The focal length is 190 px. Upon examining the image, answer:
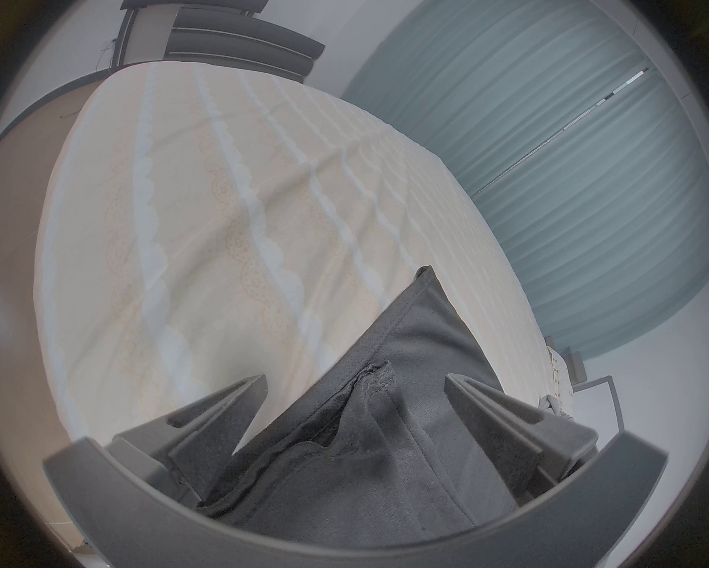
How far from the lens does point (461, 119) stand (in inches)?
41.84

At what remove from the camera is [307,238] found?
0.152 meters

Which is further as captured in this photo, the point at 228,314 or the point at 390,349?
the point at 390,349

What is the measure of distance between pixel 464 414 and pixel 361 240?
0.164m

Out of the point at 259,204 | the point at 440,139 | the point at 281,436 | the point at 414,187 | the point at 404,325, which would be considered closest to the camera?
the point at 281,436

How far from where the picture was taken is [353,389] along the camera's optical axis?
0.114m

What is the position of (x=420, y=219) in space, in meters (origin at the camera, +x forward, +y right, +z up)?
(0.308, 0.110, 0.108)

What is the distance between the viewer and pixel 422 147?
2.721 feet

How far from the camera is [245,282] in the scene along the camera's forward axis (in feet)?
0.356

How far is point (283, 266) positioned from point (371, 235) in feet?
0.353

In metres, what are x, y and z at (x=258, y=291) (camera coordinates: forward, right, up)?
(0.112, -0.059, -0.005)

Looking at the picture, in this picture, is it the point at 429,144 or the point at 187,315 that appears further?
the point at 429,144

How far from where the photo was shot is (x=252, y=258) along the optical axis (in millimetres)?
117

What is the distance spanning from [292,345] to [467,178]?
1.646 metres

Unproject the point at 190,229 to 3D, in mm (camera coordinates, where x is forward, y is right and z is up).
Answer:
(96, -102, 34)

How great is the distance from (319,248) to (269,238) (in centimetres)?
4.1

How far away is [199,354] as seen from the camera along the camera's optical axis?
7.8 cm

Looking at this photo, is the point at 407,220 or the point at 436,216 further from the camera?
the point at 436,216

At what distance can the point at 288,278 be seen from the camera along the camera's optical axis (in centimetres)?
12.8

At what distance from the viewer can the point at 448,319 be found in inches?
8.11

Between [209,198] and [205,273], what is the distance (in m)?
0.061

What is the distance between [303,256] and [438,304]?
0.502 ft

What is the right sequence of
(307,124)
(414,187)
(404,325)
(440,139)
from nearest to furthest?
(404,325), (307,124), (414,187), (440,139)
